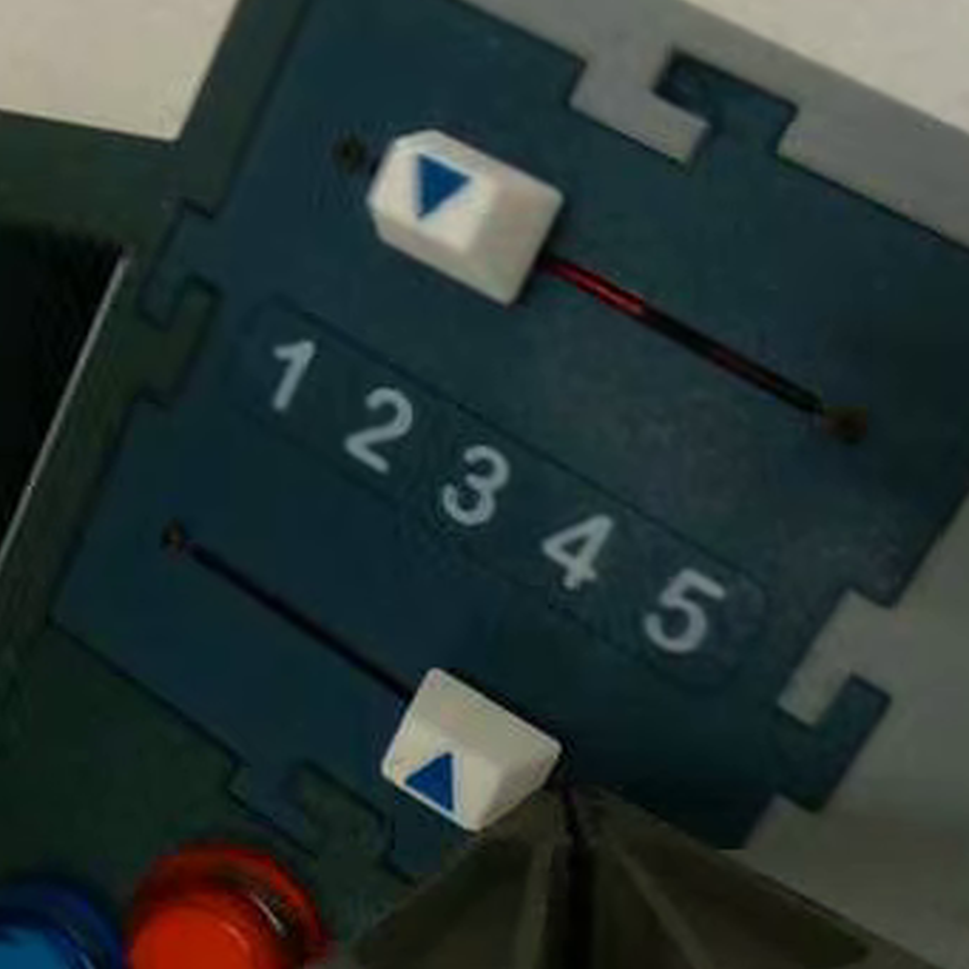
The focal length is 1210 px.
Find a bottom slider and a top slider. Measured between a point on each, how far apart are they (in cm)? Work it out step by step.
Bottom slider: pixel (473, 745), depth ~ 14.3 cm
Top slider: pixel (467, 214), depth ~ 13.0 cm
Offset in the image plane ~ 5.8 cm
Depth offset = 14.3 - 13.0 = 1.3 cm
Straight-line distance = sqrt(offset in the image plane**2 + depth offset**2) = sqrt(5.8**2 + 1.3**2) = 5.9 cm
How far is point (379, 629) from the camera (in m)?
0.155
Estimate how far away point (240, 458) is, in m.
0.160
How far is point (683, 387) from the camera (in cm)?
13.9
